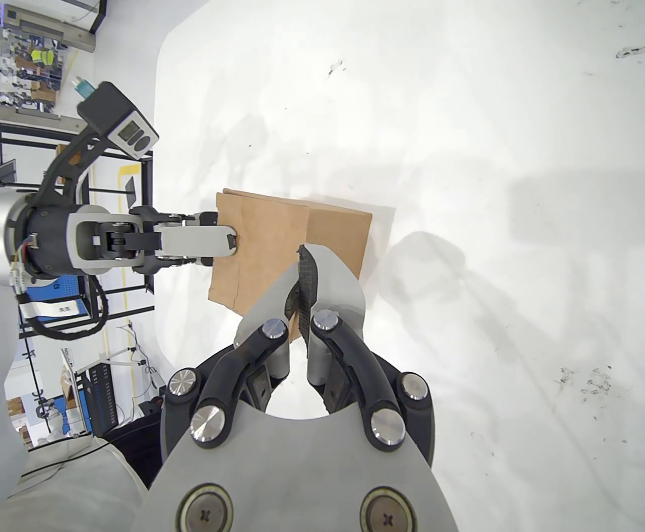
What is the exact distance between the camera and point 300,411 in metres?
0.259

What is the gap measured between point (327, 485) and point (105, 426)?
3199mm

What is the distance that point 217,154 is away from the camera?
0.308m

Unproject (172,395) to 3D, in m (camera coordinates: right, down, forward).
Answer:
(-0.040, 0.040, 0.068)

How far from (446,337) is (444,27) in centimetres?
19.9

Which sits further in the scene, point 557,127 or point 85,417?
point 85,417

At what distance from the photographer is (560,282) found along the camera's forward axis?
0.117 metres

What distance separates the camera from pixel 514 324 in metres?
0.133

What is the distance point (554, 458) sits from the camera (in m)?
0.121

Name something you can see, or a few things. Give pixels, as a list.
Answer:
- carton (262,237)

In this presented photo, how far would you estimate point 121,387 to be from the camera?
234.1cm

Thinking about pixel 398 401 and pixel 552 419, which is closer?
pixel 398 401

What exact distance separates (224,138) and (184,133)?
4.38 inches

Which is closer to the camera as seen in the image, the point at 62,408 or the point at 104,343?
the point at 62,408

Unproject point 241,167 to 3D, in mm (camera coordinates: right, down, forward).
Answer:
(-82, -104, 281)

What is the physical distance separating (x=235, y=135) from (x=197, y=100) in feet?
0.363

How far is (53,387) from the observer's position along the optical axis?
251.6cm

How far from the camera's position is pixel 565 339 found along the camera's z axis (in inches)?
4.61
